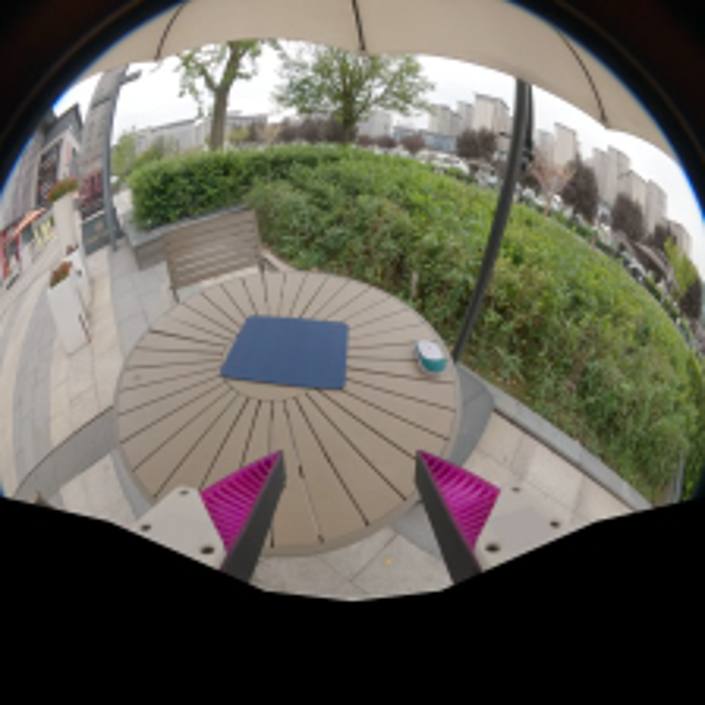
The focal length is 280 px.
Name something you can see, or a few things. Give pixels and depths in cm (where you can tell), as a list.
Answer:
- hedge (473,237)
- wooden chair (215,247): 108.2 cm
- blue mouse mat (287,350): 58.1 cm
- round slatted wooden desk (190,394): 46.4 cm

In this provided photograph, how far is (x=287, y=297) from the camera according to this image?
74.5 centimetres

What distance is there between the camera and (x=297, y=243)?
2.409m

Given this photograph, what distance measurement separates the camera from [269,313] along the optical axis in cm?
68.1

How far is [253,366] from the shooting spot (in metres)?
0.536

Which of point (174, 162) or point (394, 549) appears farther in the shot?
point (174, 162)

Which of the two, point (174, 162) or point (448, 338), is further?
point (174, 162)

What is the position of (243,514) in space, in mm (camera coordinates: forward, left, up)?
(90, 44, -65)

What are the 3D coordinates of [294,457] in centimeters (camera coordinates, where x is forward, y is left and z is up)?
(41.0, 9.3, -17.0)

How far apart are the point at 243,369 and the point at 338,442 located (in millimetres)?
241

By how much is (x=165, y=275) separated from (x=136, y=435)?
2.507 meters

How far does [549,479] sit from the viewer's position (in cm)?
110.5

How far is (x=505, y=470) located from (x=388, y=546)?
711 millimetres

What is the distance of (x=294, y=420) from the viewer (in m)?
0.463

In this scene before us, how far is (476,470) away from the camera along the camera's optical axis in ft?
3.839

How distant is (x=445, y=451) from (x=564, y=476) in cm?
139.2

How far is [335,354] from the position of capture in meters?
0.587

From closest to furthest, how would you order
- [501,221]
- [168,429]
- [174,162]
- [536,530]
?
[536,530]
[168,429]
[501,221]
[174,162]
